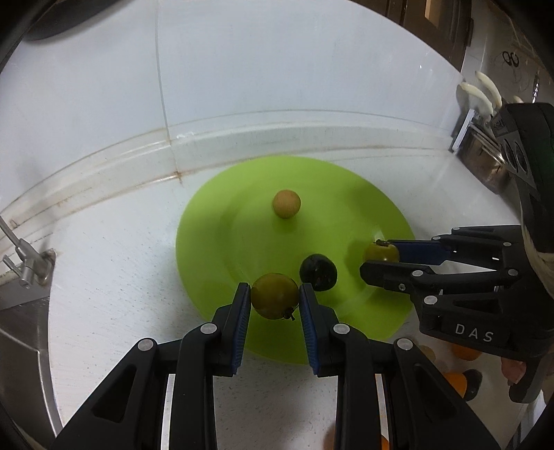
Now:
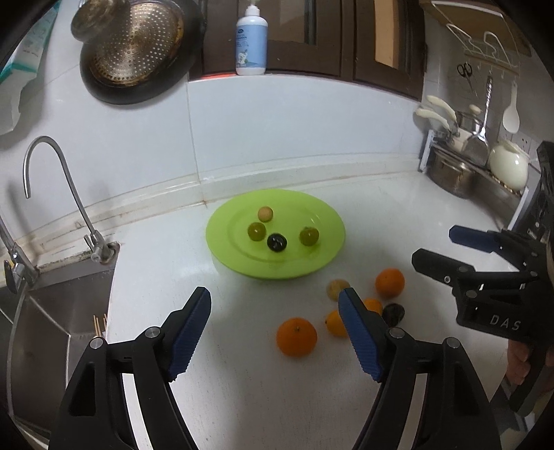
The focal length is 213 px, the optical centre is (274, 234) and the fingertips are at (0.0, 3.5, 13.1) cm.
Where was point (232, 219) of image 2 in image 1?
[228, 209]
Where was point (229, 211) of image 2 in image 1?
[221, 195]
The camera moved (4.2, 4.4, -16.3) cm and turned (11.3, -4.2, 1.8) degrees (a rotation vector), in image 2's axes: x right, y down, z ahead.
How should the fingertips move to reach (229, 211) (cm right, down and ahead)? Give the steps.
In image 1: (221, 195)
Lens distortion: small
Without the rotation = (221, 195) rotated by (-11.3, 4.2, -1.8) degrees = (238, 239)
Shift in y = 239 - 211 = 28 px
Pixels from centre = 239 - 234 = 5 px
Depth = (focal length · move down - pixels from centre · move ahead) / shift = (213 · 4.4 - 5 · (-16.3)) / 28 = (937.2 - (-81.5)) / 28 = 1018.7 / 28 = 36.4 cm
Right of the camera = (x - centre x) · depth / focal length = (229 - 274) · 36.4 / 213 = -7.7 cm
Down from the camera = (y - centre y) · depth / focal length = (211 - 234) · 36.4 / 213 = -3.9 cm
Offset = (right, down, depth) - fingertips = (-7.7, -3.9, 36.4) - (0.0, 3.5, 13.1) = (-7.7, -7.4, 23.3) cm
Is that point where the fingertips would close? no
